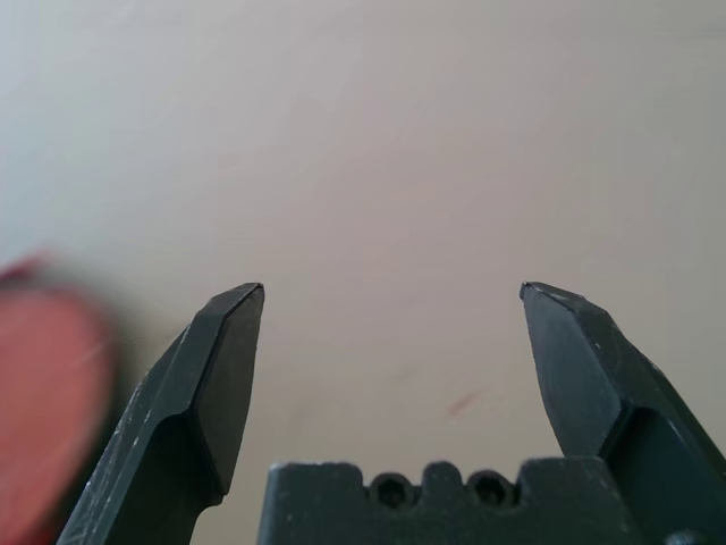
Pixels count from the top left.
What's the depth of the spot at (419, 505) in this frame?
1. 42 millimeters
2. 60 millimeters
2
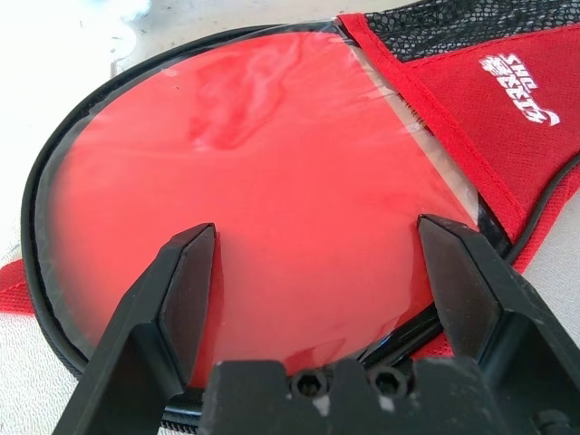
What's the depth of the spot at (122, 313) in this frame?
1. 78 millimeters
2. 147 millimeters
1
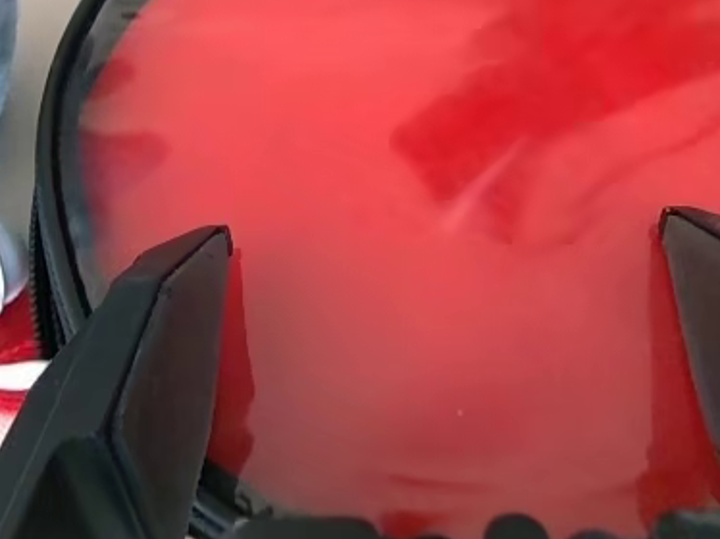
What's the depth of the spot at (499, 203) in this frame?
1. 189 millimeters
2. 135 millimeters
2
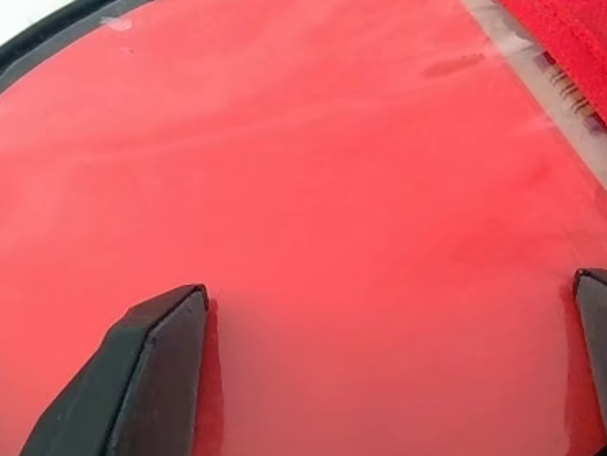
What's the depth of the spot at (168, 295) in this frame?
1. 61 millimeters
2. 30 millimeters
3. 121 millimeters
3
